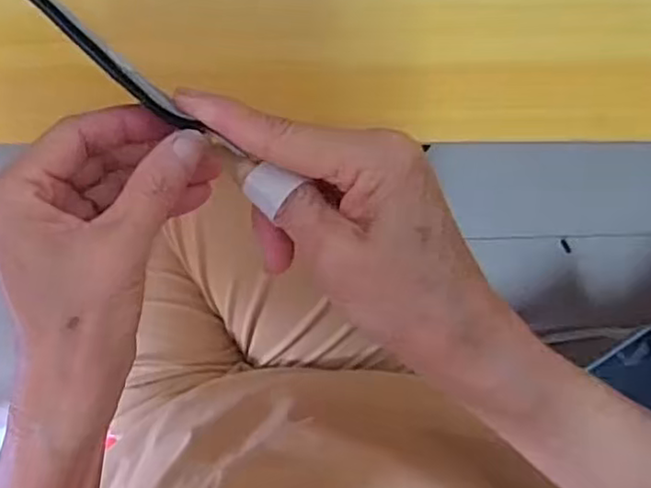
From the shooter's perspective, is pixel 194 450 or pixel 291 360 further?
pixel 291 360

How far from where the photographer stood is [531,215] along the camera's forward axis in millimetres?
892

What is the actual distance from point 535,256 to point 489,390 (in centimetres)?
71.0

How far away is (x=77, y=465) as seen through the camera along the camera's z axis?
0.247 meters

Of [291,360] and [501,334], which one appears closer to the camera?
[501,334]

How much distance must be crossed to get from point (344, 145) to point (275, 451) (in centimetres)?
17.5

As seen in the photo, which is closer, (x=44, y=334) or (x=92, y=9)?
(x=44, y=334)

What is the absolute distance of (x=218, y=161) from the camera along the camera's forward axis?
27.2 centimetres

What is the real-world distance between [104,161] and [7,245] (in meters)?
0.054

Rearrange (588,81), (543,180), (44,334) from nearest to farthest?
(44,334) < (588,81) < (543,180)

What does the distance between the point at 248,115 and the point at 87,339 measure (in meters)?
0.097

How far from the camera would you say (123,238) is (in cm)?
22.1

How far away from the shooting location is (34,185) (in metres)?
0.222

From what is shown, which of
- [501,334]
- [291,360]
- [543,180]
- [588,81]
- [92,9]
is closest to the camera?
[501,334]

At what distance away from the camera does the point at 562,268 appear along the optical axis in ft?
3.031

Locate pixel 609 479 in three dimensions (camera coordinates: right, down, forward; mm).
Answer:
(98, 83, 268)

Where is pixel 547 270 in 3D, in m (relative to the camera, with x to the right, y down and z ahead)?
(0.274, 0.031, 0.922)

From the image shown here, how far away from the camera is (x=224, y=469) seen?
1.093ft

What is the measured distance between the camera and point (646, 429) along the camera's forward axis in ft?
0.880

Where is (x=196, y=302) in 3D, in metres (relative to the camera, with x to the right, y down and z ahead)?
(-0.090, 0.040, 0.453)

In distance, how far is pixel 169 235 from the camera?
1.410 feet

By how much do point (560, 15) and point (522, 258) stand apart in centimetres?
54.1

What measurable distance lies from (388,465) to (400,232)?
136mm
